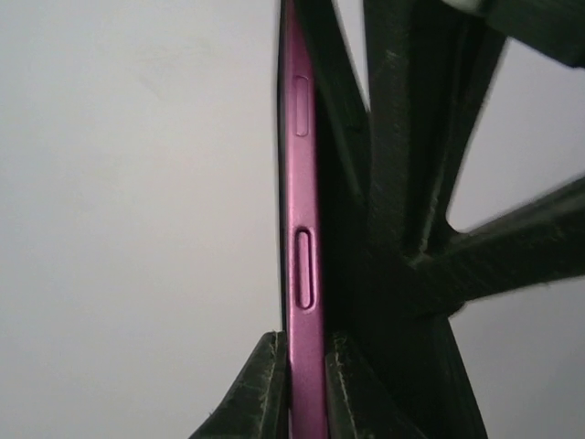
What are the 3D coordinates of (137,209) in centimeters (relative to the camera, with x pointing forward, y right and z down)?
(49.0, -19.2, -1.2)

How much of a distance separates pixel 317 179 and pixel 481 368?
16.99 inches

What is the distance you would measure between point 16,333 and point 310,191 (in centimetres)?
54.7

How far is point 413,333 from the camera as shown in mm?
88

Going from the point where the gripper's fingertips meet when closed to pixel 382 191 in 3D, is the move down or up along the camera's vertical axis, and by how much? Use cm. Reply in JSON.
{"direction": "up", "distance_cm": 4.0}

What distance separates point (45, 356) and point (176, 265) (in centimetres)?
20.0

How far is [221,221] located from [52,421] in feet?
1.04

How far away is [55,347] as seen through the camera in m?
0.48

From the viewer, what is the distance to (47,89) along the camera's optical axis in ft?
1.68

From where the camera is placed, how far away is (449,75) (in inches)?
2.56

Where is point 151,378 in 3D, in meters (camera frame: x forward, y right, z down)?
(0.470, -0.168, 0.189)

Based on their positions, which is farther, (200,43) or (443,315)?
(200,43)

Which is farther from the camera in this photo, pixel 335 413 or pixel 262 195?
pixel 262 195

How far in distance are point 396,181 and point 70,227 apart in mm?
516

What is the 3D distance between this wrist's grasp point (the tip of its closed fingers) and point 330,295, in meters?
0.02

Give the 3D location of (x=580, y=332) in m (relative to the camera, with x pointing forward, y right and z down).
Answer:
(0.430, 0.318, 0.124)

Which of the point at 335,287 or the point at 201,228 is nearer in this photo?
the point at 335,287

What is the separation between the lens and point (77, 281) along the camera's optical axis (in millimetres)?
488

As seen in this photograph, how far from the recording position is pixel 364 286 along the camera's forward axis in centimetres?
9.4

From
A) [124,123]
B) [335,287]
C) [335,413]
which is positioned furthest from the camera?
[124,123]

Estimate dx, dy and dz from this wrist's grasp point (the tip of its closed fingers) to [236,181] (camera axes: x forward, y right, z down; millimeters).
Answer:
(387, -71, -80)

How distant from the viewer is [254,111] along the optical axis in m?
0.49

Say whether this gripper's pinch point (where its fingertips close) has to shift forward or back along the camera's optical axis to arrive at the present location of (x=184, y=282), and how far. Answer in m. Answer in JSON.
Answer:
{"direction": "forward", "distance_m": 0.382}

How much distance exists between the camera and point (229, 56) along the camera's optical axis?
49.9 centimetres

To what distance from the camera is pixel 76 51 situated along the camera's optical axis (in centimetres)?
51.5

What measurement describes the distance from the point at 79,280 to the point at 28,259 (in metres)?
0.07

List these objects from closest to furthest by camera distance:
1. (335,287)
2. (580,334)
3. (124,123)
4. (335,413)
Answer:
1. (335,413)
2. (335,287)
3. (580,334)
4. (124,123)
